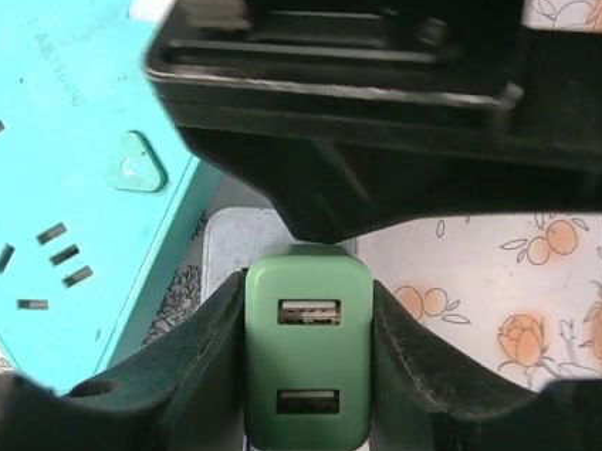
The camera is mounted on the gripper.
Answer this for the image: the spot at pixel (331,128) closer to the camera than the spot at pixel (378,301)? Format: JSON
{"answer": true}

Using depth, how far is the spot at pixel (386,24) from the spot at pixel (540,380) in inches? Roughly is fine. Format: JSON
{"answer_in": 7}

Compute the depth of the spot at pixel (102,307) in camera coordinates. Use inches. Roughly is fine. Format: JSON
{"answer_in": 6}

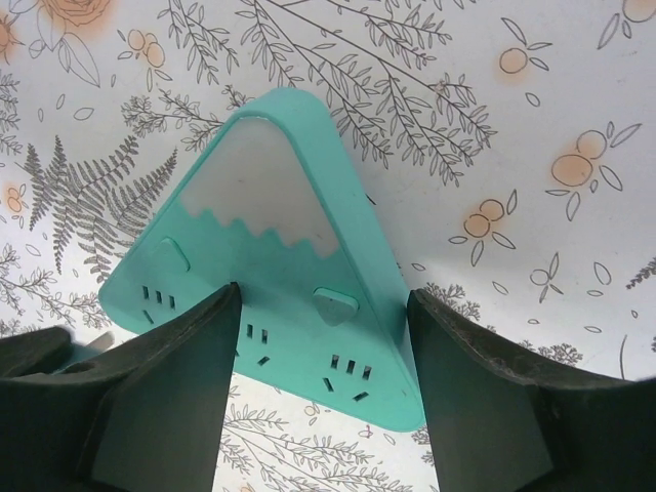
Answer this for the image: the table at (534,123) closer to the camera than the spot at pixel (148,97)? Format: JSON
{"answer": true}

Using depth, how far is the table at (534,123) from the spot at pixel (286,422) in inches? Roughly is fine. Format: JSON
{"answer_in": 7}

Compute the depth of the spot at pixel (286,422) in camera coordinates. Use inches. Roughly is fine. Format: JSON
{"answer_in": 9}

